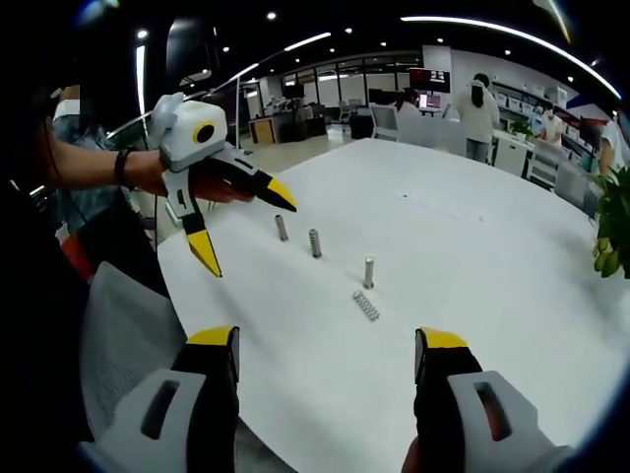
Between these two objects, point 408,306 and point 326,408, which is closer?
point 326,408

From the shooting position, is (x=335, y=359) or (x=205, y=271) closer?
(x=335, y=359)

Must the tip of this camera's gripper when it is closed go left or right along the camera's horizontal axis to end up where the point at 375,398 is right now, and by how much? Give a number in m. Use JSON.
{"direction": "right", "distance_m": 0.056}

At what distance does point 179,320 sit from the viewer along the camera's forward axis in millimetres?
295

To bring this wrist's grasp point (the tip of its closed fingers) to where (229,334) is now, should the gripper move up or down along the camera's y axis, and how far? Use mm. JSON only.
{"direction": "up", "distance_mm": 21}

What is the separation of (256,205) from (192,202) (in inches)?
16.10

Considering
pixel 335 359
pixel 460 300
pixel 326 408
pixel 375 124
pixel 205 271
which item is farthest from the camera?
pixel 375 124

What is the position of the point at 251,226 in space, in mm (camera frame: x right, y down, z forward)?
(-178, -36, 497)

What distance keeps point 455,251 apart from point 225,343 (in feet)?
1.325

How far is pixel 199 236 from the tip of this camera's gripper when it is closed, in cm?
14.6

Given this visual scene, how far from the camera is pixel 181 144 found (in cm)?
15.3

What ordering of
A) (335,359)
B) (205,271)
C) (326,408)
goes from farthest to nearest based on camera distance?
(205,271)
(335,359)
(326,408)

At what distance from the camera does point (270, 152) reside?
13.729 ft

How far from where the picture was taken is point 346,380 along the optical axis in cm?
20.8

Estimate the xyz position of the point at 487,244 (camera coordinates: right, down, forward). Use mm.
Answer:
(350, 9, 343)

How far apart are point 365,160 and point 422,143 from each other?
592 millimetres

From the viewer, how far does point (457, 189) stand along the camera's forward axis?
0.538m

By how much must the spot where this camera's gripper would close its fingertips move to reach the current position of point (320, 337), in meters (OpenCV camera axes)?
(-0.008, 0.069, 0.135)

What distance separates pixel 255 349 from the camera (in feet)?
0.824

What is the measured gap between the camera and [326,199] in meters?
0.555

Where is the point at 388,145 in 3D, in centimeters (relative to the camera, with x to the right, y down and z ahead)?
(33.7, -49.3, 96.3)

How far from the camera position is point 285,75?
4754 millimetres

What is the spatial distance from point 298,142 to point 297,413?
16.794 ft

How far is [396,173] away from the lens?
65.0 centimetres

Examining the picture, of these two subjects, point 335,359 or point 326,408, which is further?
point 335,359

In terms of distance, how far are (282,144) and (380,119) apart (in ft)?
10.298

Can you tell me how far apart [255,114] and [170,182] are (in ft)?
20.138
